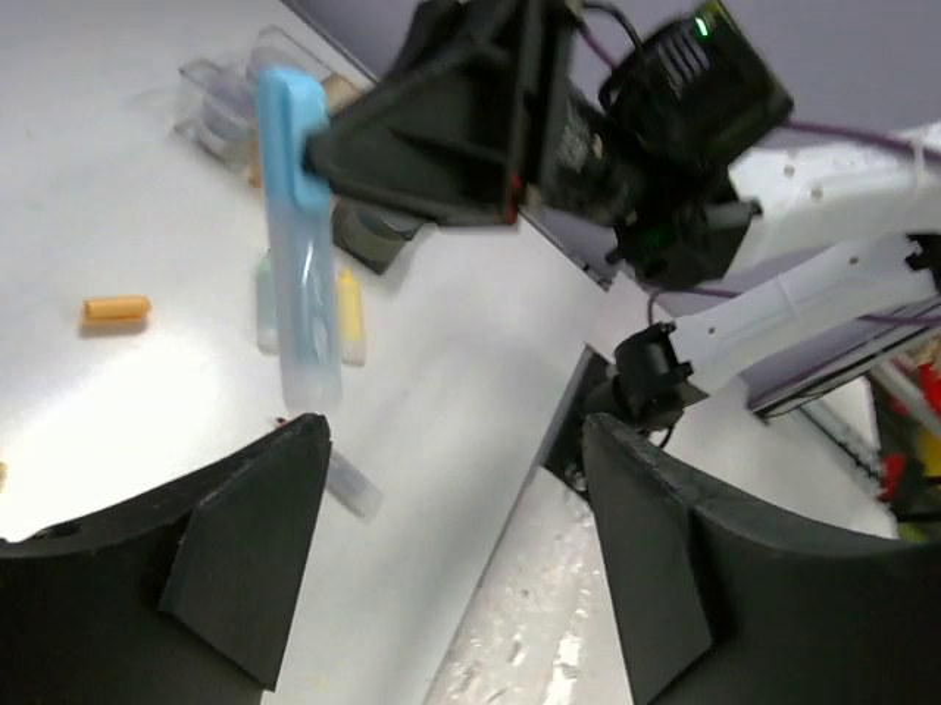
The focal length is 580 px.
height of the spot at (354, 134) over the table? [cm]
The spot at (354, 134) is 29 cm above the table.
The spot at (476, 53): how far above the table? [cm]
The spot at (476, 53) is 32 cm above the table.
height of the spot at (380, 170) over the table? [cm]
Measured up from the table, the spot at (380, 170) is at 29 cm.
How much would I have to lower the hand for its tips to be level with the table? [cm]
The tool tip's height over the table is 30 cm.
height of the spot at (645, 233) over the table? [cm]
The spot at (645, 233) is 27 cm above the table.
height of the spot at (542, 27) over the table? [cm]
The spot at (542, 27) is 33 cm above the table.
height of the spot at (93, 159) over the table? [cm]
The spot at (93, 159) is 0 cm above the table.
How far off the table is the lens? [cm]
The lens's height over the table is 41 cm.
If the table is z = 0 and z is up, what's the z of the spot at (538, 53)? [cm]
Relative to the table, the height of the spot at (538, 53) is 33 cm.
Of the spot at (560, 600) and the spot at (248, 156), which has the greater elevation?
The one that's higher is the spot at (248, 156).
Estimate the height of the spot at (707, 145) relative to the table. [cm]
Measured up from the table, the spot at (707, 145) is at 33 cm.
